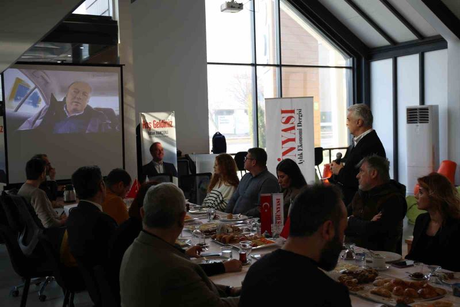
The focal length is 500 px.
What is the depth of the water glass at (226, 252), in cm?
312.9
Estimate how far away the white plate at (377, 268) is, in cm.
271.9
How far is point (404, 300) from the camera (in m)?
2.189
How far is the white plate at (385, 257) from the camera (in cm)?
293.0
